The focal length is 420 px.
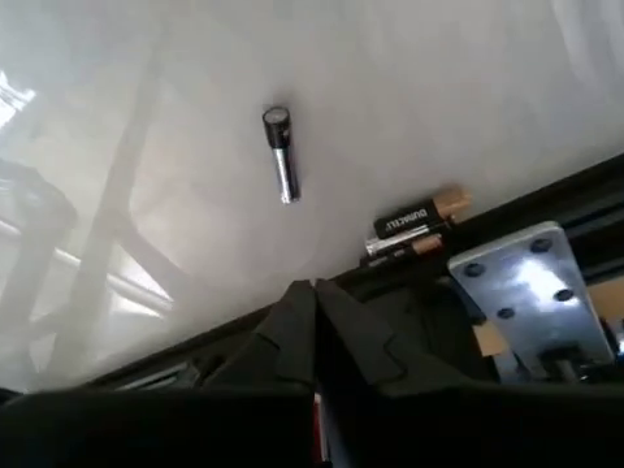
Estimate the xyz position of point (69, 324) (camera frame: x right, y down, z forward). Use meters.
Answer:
(-0.165, 0.062, 0.272)

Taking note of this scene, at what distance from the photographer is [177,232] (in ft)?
0.68

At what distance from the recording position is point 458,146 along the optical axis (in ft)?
0.58

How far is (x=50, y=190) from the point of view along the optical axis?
0.18m

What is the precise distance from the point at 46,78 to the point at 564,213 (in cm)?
21.7

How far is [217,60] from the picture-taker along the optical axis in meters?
0.14

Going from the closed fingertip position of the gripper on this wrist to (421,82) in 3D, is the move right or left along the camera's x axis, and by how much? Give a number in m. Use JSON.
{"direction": "right", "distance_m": 0.039}

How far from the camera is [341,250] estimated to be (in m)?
0.23

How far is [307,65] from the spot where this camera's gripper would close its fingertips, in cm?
8.4

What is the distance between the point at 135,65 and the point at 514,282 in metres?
0.20

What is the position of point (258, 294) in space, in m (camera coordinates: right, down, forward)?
(-0.033, 0.037, 0.255)

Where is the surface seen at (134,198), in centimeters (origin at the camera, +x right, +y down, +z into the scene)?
(-8.2, -1.6, 18.7)

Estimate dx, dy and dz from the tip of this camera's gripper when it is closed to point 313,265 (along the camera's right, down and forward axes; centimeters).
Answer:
(0.1, 0.0, 12.6)

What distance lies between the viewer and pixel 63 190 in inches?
7.06

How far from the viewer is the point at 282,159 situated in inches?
6.60

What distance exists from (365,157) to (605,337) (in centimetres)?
19.5

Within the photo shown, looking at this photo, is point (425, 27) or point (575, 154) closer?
point (425, 27)

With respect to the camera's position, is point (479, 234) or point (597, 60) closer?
point (597, 60)

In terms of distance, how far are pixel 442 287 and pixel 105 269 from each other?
0.597 feet

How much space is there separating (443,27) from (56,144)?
15.0 centimetres

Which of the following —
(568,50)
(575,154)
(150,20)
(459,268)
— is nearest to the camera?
(150,20)

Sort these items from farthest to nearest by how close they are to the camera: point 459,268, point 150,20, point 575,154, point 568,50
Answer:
1. point 459,268
2. point 575,154
3. point 568,50
4. point 150,20

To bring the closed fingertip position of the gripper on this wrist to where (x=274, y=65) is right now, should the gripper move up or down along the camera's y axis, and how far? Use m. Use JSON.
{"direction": "up", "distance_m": 0.076}

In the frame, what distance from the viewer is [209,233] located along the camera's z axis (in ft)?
0.69

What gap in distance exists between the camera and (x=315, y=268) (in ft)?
0.78

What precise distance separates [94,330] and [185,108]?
0.656 ft
